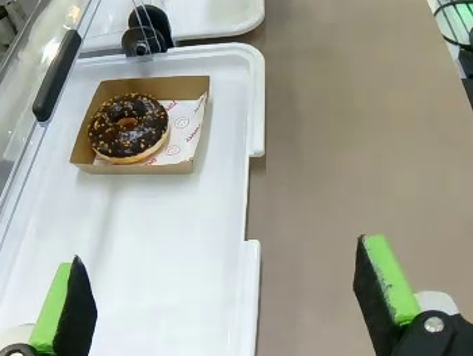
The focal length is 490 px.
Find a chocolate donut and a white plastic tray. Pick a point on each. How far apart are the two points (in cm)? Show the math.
Chocolate donut: at (129, 129), depth ~ 54.4 cm
White plastic tray: at (165, 251), depth ~ 45.9 cm
Offset across the image ~ 12.2 cm
Depth offset = 54.4 - 45.9 = 8.5 cm
Straight-line distance = sqrt(offset across the image**2 + depth offset**2) = sqrt(12.2**2 + 8.5**2) = 14.9 cm
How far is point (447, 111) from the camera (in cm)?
49.7
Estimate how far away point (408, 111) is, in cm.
51.1
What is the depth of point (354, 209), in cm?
44.9
